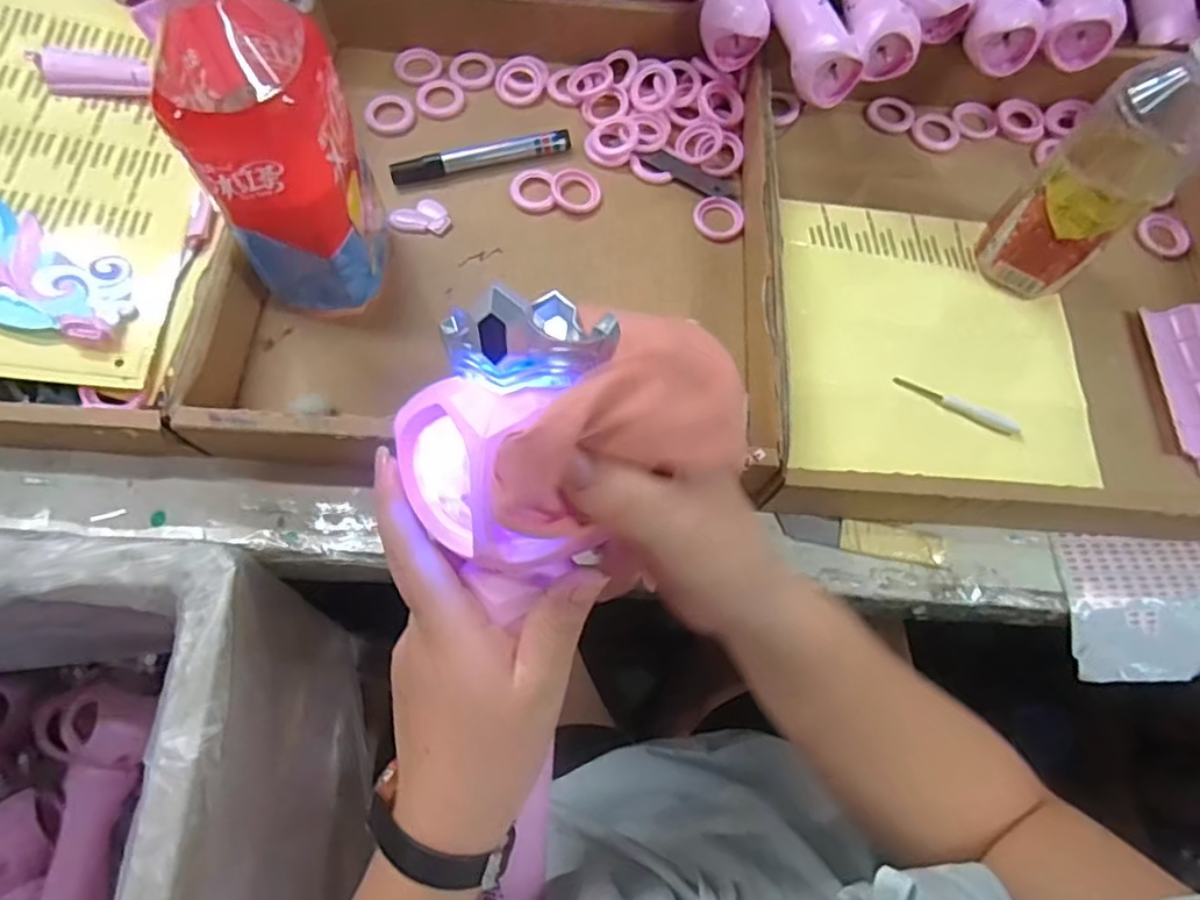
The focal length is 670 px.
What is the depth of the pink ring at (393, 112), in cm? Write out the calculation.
Edge pixels: (363, 115), (416, 115)
Real size ≈ 4.1 cm
Apparent size = 416 − 363 = 53 px
Distance from the camera = focal length × real size / apparent size = 670 × 4.1 / 53 = 51.8 cm
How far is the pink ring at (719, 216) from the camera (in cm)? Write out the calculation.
Edge pixels: (691, 219), (745, 219)
Real size ≈ 4.0 cm
Apparent size = 745 − 691 = 54 px
Distance from the camera = focal length × real size / apparent size = 670 × 4.0 / 54 = 49.6 cm
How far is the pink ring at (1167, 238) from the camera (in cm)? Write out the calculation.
Edge pixels: (1136, 235), (1190, 235)
Real size ≈ 4.2 cm
Apparent size = 1190 − 1136 = 54 px
Distance from the camera = focal length × real size / apparent size = 670 × 4.2 / 54 = 52.1 cm
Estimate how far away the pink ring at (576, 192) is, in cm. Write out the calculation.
Edge pixels: (552, 192), (601, 192)
Real size ≈ 3.7 cm
Apparent size = 601 − 552 = 49 px
Distance from the camera = focal length × real size / apparent size = 670 × 3.7 / 49 = 50.6 cm
